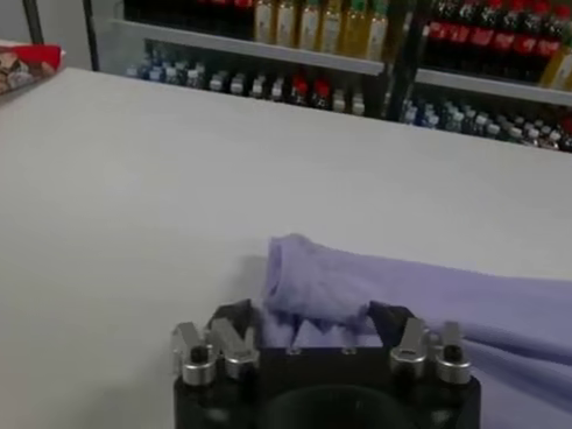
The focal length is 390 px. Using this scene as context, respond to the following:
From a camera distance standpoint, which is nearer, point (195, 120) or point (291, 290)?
point (291, 290)

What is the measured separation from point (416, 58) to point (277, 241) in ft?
3.541

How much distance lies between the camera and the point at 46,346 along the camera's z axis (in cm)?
19.8

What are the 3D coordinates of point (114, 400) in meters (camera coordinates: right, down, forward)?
(-0.082, 0.088, 0.181)

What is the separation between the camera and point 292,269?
262 mm

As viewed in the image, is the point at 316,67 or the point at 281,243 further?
the point at 316,67

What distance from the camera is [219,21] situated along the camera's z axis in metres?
1.252

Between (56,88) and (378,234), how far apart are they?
1.445ft

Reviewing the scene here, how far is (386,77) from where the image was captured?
4.089 feet

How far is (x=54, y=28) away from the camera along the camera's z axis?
1899 mm

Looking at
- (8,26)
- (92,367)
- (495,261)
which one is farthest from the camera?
(8,26)

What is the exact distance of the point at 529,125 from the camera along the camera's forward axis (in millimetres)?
1407

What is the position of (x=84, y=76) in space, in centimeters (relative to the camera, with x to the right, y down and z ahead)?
(-28.0, -19.1, 53.6)

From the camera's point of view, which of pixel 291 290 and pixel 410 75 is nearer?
pixel 291 290

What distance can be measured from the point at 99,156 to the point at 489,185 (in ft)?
1.361

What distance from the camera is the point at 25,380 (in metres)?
0.182

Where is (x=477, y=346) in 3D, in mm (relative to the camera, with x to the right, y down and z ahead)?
(119, 82, 236)

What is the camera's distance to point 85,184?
325 mm

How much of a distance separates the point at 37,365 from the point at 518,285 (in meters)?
0.315

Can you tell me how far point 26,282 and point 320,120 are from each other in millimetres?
391

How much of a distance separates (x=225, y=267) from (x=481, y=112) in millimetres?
1568

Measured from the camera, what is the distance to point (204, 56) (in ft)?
4.937

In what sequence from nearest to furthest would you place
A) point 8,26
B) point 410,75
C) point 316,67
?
point 410,75, point 316,67, point 8,26
